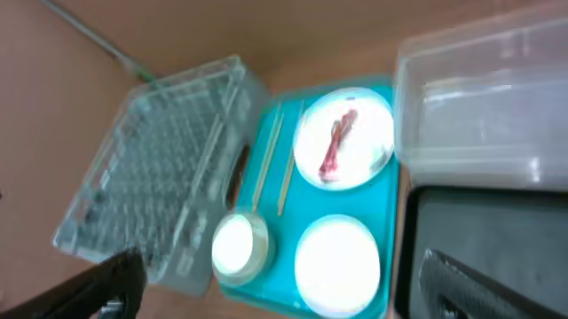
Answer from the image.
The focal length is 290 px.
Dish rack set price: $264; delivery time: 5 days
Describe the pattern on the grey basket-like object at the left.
A grid of crossing lines
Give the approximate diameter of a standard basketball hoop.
About 18 inches (46 cm)
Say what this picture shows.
A blurry view from above shows a blue tray holding round white dishes and two thin sticks, with a grey rack and other containers around it on a brown surface.
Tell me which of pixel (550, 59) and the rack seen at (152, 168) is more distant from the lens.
rack seen at (152, 168)
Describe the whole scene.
A bright blue tray sits on a brown surface, holding white round dishes and a pair of thin sticks, and one dish has a reddish item on it. A grey rack with a grid pattern is to the left, while a clear bin and a dark tray are to the right. Dark gripper parts show at the bottom edge, and the image is quite blurry.
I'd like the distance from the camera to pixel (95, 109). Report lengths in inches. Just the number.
36.2
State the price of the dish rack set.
$264
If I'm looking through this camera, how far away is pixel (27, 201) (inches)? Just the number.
30.4
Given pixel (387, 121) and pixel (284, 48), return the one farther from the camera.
pixel (284, 48)
